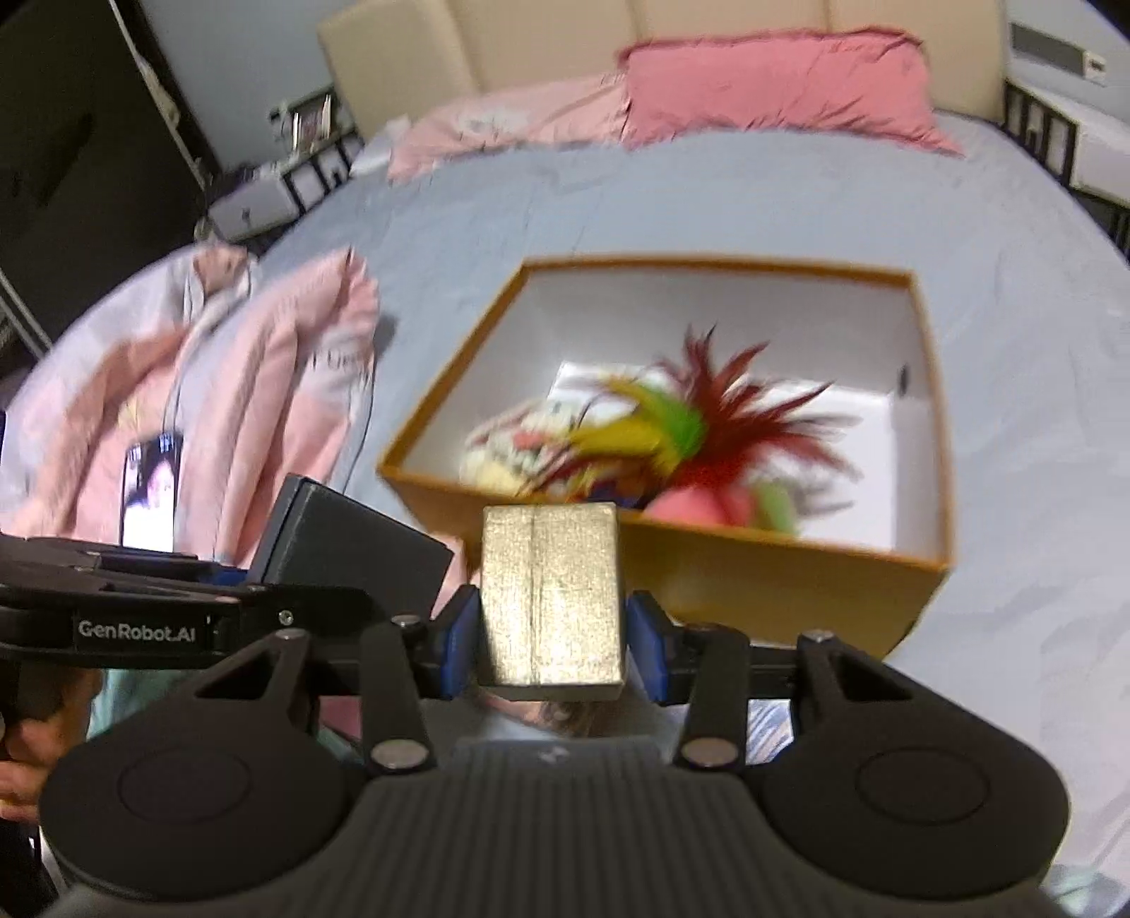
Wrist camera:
- the gold box at (551,594) width, estimated (centimetres): 3.7
- camera depth of the gold box at (551,594) (centimetres): 13.5
- true distance the grey box at (354,544) to the phone at (149,495) (centimetres): 35.4
- more remote of the feather toy at (707,431) and the pink garment at (234,382): pink garment
- depth reading for the orange box at (777,587) (centimetres): 23.0
- the gold box at (551,594) measured length (centimetres): 5.3
